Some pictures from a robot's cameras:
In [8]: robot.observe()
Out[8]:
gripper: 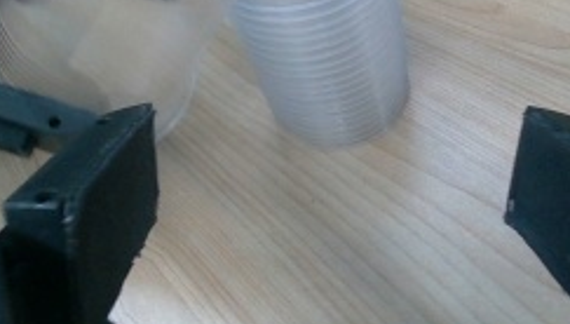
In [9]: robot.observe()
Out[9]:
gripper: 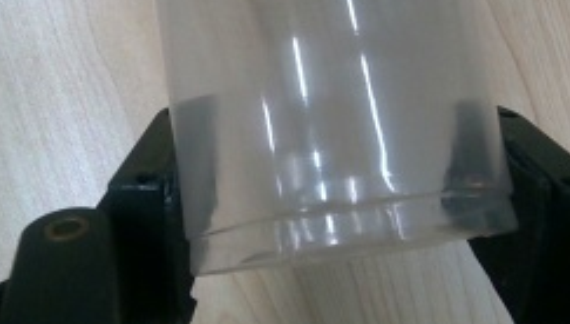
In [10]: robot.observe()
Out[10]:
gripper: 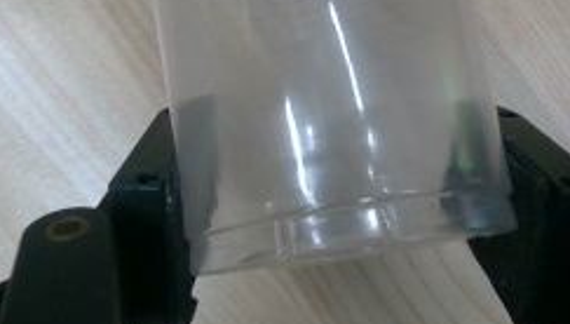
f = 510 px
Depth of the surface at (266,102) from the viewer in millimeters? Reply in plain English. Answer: Approximately 76 mm.
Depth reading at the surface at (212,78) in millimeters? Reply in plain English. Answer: It's about 79 mm away.
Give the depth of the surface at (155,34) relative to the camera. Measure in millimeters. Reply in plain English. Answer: About 158 mm.
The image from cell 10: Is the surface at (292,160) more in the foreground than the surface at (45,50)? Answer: yes
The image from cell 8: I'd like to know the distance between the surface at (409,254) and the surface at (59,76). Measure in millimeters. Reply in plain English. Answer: My estimate is 148 mm.
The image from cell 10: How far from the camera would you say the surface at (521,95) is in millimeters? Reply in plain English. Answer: Roughly 172 mm.
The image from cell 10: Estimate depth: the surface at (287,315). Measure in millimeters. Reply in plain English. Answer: Estimated at 168 mm.
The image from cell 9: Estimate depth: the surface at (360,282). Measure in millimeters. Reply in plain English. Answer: The surface at (360,282) sits about 183 mm away.
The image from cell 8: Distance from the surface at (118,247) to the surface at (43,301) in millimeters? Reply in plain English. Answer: They're about 15 mm apart.
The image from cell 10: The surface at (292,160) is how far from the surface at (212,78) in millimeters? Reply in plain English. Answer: Straight line: 18 mm.
